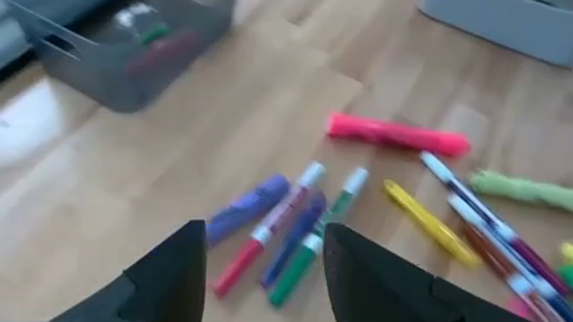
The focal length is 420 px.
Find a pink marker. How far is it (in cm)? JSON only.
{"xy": [378, 131], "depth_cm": 35.4}
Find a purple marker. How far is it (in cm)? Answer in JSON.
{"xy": [250, 207], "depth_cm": 30.7}
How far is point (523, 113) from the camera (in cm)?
39.4
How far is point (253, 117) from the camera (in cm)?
37.5
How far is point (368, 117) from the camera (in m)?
0.382
